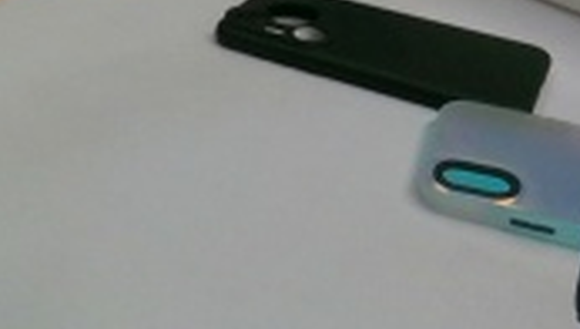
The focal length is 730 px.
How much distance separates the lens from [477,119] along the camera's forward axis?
344 mm

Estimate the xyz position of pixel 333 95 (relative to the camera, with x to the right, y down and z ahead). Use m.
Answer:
(0.020, -0.034, 0.370)

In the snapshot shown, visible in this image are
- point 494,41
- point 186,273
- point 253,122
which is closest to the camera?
point 186,273

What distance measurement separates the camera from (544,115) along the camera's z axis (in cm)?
37.7

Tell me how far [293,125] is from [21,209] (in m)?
0.131

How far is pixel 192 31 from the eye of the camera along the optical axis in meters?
0.409

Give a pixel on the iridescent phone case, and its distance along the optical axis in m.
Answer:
[551, 182], 0.312 m

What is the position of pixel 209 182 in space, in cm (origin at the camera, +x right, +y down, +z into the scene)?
(-3.4, 0.8, 30.4)

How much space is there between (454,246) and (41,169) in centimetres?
16.8

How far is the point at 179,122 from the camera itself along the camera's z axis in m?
0.337

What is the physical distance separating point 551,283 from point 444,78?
127 millimetres

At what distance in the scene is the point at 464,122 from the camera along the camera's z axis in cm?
34.2

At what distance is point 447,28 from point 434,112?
71 millimetres

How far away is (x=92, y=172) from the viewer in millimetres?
300

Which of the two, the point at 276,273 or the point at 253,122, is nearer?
the point at 276,273

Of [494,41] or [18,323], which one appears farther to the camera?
[494,41]

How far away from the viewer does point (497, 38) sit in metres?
0.416

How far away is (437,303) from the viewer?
267 mm
